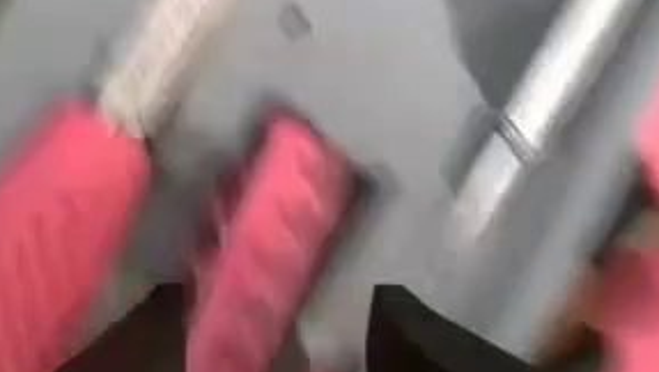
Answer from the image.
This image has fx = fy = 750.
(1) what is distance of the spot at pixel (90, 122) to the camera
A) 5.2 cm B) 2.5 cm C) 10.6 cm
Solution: C
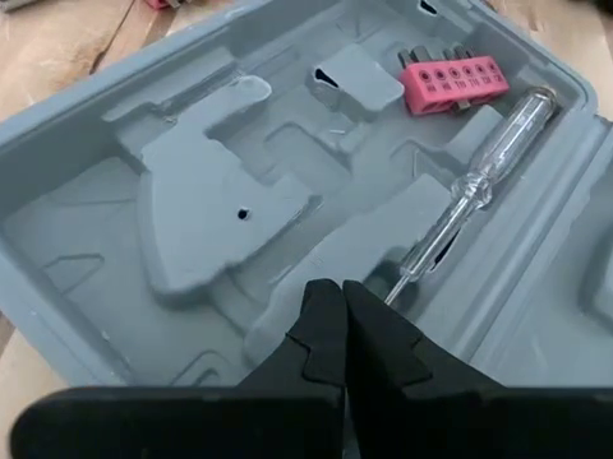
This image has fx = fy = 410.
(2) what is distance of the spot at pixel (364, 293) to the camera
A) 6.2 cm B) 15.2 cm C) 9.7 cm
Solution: C
